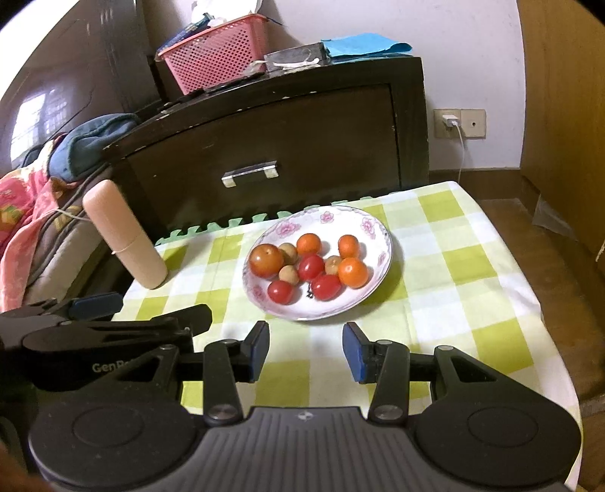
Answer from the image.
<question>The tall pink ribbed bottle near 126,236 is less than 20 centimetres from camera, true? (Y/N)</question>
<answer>N</answer>
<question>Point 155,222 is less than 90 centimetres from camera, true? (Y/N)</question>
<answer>Y</answer>
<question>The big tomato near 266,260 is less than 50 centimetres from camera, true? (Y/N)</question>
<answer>Y</answer>
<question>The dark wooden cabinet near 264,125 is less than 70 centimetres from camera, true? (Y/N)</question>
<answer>Y</answer>
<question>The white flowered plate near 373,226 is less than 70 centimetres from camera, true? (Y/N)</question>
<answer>Y</answer>
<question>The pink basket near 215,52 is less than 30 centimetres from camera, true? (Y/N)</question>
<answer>N</answer>
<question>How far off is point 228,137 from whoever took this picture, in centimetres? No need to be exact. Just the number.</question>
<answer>39</answer>
